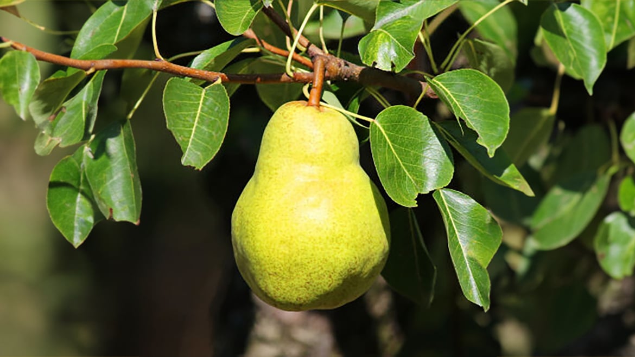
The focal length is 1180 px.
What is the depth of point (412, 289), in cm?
63.2
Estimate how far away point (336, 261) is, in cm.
53.3
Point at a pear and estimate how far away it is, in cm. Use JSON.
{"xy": [310, 215], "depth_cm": 53.3}
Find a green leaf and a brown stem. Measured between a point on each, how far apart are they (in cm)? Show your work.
Green leaf: pixel (469, 241), depth ≈ 54.3 cm
Brown stem: pixel (317, 82), depth ≈ 55.6 cm
Offset in the image plane ≈ 10.2 cm
Depth offset = 55.6 - 54.3 = 1.3 cm
Straight-line distance = sqrt(offset in the image plane^2 + depth offset^2) = sqrt(10.2^2 + 1.3^2) = 10.3 cm
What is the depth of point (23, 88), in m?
0.518
